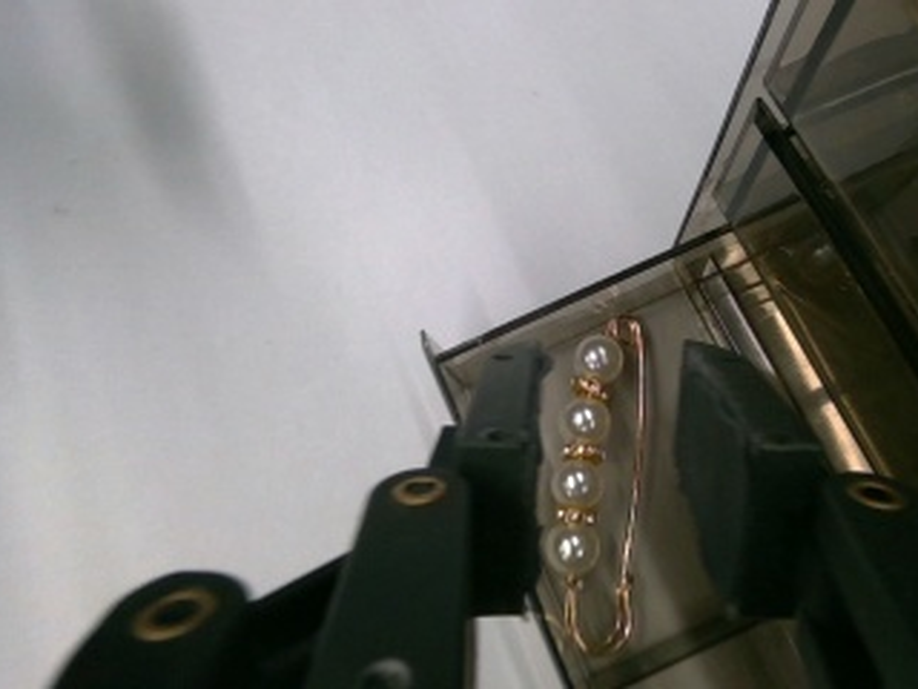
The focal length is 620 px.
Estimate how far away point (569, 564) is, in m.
0.142
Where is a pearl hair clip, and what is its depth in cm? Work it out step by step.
Pixel: (572, 538)
Endpoints: (583, 650), (605, 326)
Span in pixels = sqrt((605 - 583)**2 + (650 - 326)**2) = 325 px
True span ~ 7.5 cm
Depth = focal length * true span / span in pixels = 620 * 7.5 / 325 = 14.3 cm
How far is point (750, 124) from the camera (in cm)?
10.5
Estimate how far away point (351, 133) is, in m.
0.179
